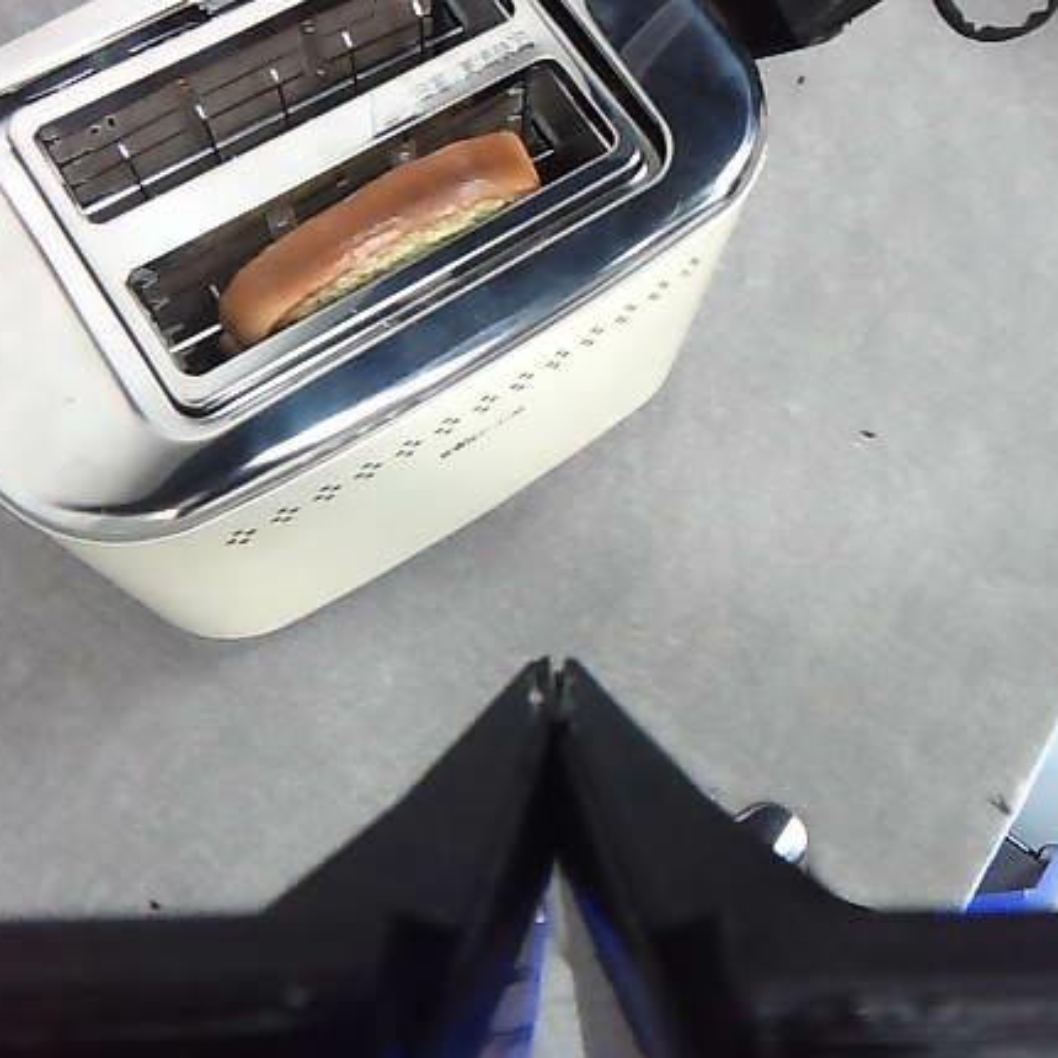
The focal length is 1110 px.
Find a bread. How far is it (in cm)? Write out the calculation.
Position in the image: (426, 200)
Endpoints: (221, 310), (525, 149)
Size in pixels = sqrt((525 - 221)^2 + (310 - 149)^2) = 344 px
Physical size: about 9.8 cm
Depth = focal length * physical size / size in pixels = 1110 * 9.8 / 344 = 31.6 cm
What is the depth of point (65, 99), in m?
0.317
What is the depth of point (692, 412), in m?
0.497
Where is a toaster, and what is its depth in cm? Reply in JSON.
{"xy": [60, 205], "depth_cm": 30.4}
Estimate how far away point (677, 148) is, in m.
0.329
